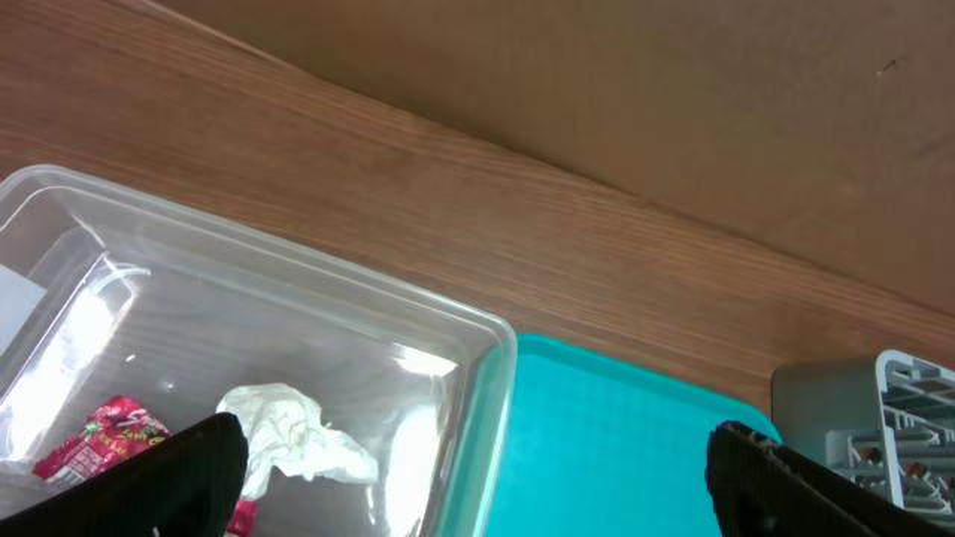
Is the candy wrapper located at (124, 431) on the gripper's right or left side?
left
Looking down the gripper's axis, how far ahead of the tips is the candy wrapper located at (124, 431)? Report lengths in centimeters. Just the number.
15.7
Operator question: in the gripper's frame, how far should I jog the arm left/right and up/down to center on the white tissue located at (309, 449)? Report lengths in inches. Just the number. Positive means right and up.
[-4.4, -6.9]
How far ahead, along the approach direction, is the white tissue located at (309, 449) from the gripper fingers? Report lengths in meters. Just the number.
0.163
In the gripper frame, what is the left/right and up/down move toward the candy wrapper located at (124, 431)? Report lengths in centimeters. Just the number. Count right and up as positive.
[-22.5, -15.4]
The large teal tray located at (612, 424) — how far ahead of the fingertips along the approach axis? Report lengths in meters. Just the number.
0.253
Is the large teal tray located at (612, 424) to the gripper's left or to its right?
right
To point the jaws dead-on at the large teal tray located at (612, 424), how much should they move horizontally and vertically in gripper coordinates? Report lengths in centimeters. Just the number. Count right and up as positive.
[11.8, -23.8]
